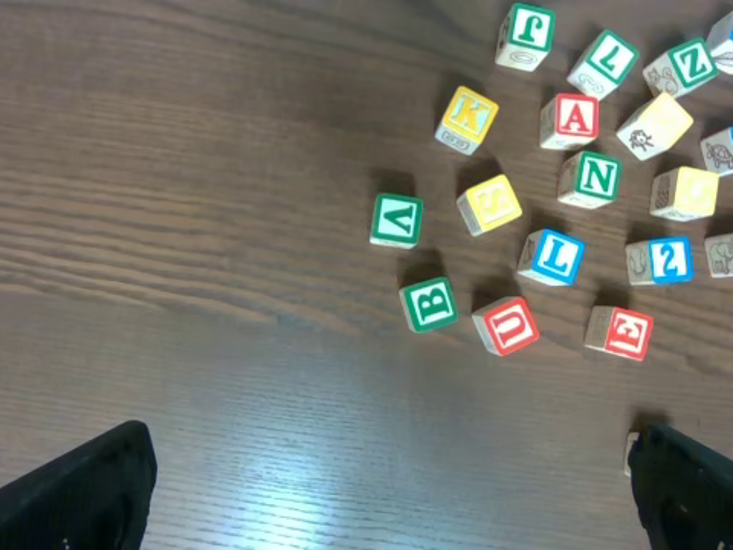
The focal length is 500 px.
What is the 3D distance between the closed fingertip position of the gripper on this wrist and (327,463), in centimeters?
26.6

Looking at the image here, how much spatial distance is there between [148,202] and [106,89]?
0.085 metres

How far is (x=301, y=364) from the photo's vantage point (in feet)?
1.129

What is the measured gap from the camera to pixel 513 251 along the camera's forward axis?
0.353 meters

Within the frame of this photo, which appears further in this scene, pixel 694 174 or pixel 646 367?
pixel 646 367

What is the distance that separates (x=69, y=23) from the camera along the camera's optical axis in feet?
1.149

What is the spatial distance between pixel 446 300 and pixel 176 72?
245mm

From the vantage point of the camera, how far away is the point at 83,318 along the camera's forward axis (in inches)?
13.41

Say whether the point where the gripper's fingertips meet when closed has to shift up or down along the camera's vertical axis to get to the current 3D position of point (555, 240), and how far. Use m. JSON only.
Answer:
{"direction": "up", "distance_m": 0.057}

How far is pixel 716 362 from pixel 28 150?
0.513 m

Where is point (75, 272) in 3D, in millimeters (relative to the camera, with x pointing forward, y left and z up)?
(342, 196, 1)

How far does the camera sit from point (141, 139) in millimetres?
348

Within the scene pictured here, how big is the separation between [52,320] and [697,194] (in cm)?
44.6

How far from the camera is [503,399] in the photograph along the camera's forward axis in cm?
34.8

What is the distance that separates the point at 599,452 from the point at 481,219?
191 millimetres

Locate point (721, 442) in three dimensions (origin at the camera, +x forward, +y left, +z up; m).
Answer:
(0.352, -0.263, -0.124)

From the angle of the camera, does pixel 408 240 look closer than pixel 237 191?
Yes

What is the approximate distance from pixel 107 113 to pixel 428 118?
0.732 feet

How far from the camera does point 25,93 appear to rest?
13.65 inches

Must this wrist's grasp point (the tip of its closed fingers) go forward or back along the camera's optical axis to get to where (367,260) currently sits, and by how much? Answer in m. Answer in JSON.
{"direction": "forward", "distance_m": 0.254}

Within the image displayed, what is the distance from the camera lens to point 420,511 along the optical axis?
0.342m

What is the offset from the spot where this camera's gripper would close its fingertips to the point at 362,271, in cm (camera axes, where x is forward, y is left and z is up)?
(25.4, 0.6, 3.6)

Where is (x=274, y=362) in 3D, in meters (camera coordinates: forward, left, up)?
(0.344, 0.063, -0.060)

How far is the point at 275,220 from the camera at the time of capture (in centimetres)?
34.8

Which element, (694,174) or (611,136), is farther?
(611,136)
